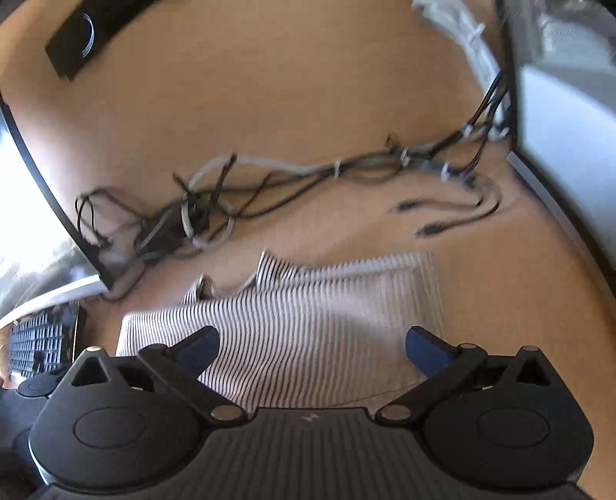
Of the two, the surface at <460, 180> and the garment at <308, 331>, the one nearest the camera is the garment at <308, 331>.
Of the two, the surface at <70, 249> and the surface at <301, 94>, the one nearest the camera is the surface at <70, 249>.
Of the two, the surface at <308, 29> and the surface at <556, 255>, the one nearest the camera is the surface at <556, 255>.
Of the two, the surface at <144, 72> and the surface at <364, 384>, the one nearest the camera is the surface at <364, 384>.
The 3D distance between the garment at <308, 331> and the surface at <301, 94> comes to 24 centimetres.
